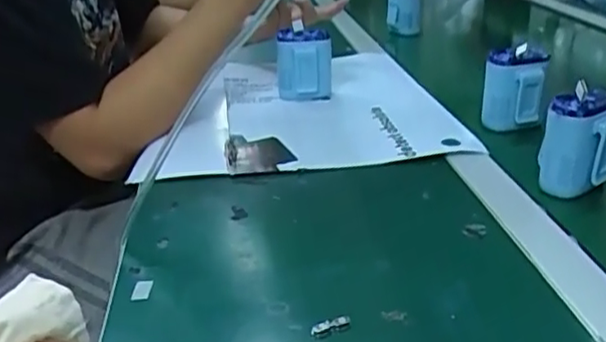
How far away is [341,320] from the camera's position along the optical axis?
0.390m

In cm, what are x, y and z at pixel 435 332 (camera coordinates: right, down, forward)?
(8.1, 9.8, 38.4)

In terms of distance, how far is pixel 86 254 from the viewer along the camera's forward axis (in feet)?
2.531

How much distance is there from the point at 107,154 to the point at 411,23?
612mm

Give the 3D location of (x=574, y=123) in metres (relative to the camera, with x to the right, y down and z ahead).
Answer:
(0.218, -0.038, 0.505)

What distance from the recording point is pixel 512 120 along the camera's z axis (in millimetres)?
661

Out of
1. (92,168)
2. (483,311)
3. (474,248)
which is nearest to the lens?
(483,311)

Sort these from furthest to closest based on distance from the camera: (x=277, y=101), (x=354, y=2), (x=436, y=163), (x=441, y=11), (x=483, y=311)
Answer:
(x=354, y=2) → (x=441, y=11) → (x=277, y=101) → (x=436, y=163) → (x=483, y=311)

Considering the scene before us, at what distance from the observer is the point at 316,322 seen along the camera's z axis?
39.1 centimetres

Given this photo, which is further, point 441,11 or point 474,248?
point 441,11

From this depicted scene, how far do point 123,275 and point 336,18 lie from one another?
510 mm

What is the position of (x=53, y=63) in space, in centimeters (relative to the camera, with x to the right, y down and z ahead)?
(-25.2, -10.9, 63.6)

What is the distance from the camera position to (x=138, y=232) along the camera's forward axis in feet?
1.615

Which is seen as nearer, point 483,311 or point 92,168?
point 483,311

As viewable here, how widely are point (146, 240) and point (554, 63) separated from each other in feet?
3.202

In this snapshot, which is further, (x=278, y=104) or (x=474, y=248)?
(x=278, y=104)

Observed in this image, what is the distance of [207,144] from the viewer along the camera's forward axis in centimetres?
73.6

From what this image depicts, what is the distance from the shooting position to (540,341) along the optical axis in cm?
37.2

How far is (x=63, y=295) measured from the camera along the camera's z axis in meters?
0.305

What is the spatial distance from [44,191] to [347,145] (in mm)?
418

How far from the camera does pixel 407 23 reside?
1.083 meters

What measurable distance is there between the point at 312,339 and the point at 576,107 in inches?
11.45

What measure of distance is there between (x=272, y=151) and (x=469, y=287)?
0.956 feet
